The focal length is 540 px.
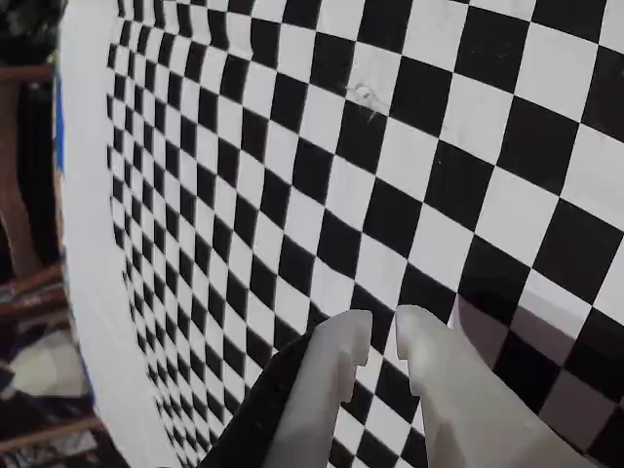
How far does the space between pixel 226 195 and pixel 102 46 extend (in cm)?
22.2

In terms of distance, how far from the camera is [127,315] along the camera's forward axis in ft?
1.382

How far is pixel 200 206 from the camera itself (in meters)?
0.268

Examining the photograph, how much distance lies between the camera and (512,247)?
13.6 cm

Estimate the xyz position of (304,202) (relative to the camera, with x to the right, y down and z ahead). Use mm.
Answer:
(-17, -10, 199)

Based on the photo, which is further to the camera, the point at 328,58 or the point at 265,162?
the point at 265,162

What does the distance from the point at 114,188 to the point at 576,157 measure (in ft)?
1.161

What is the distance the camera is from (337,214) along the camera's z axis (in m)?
0.187

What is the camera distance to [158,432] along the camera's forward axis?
1.454 ft

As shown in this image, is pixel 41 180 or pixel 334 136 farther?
pixel 41 180

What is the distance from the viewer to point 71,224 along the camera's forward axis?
532 millimetres

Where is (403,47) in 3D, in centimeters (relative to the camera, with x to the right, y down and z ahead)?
(1.5, -5.4, 15.0)

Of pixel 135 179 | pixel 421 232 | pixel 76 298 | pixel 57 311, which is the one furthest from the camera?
pixel 57 311

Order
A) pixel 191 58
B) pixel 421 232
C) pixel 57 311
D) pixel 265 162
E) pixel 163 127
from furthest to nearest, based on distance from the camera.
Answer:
pixel 57 311 > pixel 163 127 > pixel 191 58 > pixel 265 162 > pixel 421 232

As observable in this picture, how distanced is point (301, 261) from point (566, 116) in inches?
4.78

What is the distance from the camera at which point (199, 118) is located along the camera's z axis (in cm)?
24.9

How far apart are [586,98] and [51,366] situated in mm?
1476

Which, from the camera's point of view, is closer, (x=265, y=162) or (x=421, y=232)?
(x=421, y=232)

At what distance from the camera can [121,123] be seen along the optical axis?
344mm

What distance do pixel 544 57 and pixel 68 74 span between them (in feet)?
1.611

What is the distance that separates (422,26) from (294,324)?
132mm

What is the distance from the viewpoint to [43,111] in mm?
821

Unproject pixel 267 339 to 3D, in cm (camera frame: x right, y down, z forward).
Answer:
(-3.8, 5.0, 24.1)
